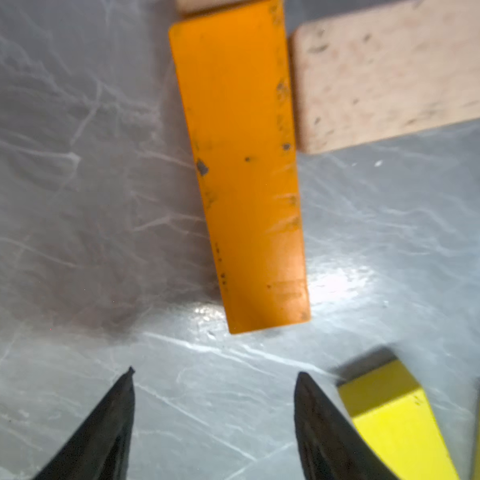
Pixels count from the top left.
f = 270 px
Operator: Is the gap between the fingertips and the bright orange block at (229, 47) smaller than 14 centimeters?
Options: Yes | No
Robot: Yes
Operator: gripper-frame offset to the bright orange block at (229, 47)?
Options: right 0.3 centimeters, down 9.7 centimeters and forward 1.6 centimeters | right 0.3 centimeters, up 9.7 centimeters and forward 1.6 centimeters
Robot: right 0.3 centimeters, up 9.7 centimeters and forward 1.6 centimeters
